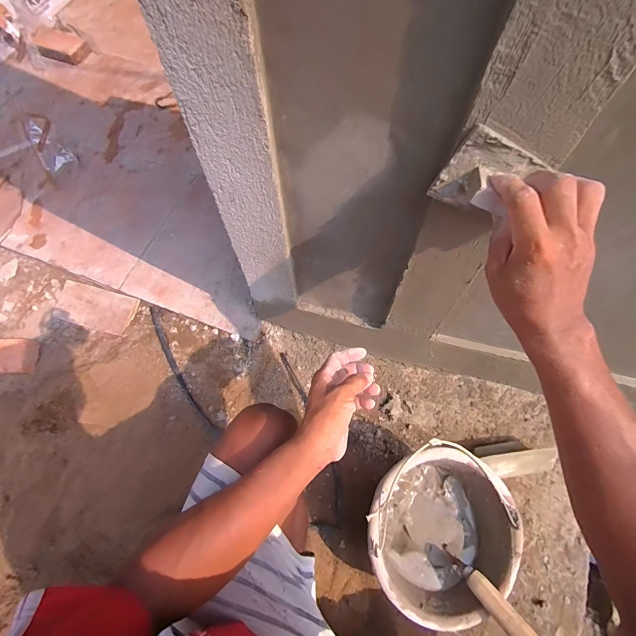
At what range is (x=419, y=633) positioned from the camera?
2.016 ft

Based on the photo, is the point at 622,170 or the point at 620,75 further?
the point at 622,170

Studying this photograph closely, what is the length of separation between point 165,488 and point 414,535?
1.528 feet

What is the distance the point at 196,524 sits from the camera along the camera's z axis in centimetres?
35.6

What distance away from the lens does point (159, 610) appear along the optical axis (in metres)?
0.329

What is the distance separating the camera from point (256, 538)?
0.363m

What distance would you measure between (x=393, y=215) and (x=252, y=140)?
0.177 meters

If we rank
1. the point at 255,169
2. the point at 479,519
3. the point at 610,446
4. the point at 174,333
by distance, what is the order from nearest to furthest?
the point at 610,446 < the point at 255,169 < the point at 479,519 < the point at 174,333

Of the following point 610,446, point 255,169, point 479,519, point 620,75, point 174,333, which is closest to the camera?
point 620,75

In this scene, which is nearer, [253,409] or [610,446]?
[610,446]

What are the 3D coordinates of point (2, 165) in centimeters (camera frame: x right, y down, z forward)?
(-86.9, -42.0, 95.1)

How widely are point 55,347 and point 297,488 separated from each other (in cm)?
78.6

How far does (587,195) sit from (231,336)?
0.670 m

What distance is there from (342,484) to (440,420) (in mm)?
252

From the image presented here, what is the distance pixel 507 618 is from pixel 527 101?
0.639 metres

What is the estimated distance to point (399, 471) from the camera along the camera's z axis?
1.808ft

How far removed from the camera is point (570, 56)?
22.9cm

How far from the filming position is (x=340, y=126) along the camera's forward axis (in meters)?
0.333

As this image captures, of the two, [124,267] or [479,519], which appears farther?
[124,267]

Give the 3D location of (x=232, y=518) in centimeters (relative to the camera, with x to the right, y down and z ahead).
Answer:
(-8.8, 20.6, 35.4)

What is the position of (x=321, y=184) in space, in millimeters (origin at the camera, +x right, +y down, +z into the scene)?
(4, -156, 405)

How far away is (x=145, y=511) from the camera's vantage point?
2.058 ft

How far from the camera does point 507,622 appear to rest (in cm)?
48.6
